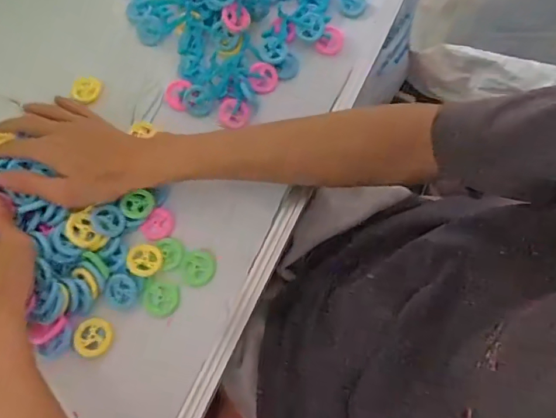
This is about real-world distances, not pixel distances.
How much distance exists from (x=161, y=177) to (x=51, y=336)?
0.15 metres

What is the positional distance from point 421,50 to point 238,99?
8.94 inches

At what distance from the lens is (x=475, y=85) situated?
0.51 metres

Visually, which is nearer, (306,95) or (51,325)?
(51,325)

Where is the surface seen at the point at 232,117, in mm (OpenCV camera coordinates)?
(-45, -91, 435)

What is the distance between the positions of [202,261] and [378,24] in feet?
1.03

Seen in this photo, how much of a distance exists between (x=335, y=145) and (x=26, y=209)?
268mm

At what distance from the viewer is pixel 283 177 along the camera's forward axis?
39.5 centimetres

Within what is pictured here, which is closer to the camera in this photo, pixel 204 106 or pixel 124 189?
pixel 124 189

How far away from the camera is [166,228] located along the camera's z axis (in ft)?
1.31

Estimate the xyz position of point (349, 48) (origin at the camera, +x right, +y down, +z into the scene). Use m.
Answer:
(0.077, -0.172, 0.476)

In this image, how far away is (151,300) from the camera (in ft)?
1.23

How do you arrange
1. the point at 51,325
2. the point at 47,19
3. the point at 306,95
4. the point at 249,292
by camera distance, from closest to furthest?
1. the point at 51,325
2. the point at 249,292
3. the point at 306,95
4. the point at 47,19

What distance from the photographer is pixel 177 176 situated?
38.3 cm

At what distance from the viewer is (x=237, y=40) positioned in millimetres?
451

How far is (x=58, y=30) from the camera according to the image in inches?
21.19

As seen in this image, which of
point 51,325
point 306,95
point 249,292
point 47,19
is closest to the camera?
point 51,325

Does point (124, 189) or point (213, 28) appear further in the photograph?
point (213, 28)

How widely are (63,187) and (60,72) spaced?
276mm

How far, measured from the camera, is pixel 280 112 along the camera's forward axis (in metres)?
0.45

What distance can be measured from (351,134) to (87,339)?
276 mm

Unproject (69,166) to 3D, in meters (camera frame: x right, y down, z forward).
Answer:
(-0.173, -0.035, 0.360)

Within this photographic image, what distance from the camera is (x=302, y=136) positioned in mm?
387
